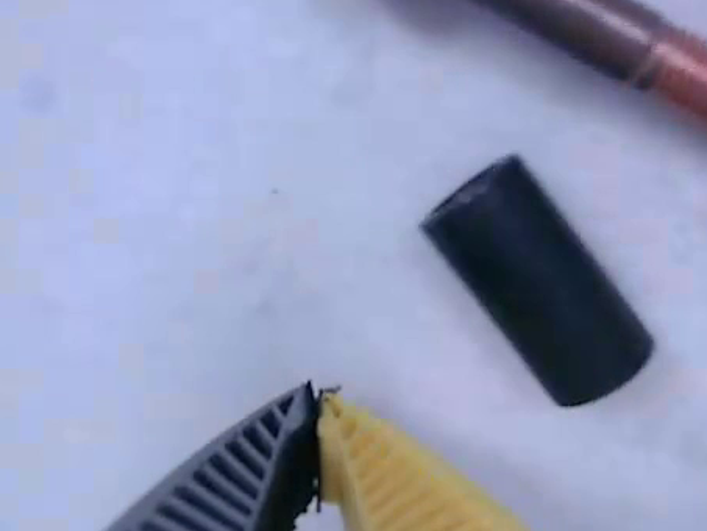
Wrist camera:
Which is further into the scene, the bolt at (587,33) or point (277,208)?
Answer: point (277,208)
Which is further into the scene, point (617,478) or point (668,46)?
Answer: point (617,478)
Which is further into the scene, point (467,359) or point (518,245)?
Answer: point (467,359)
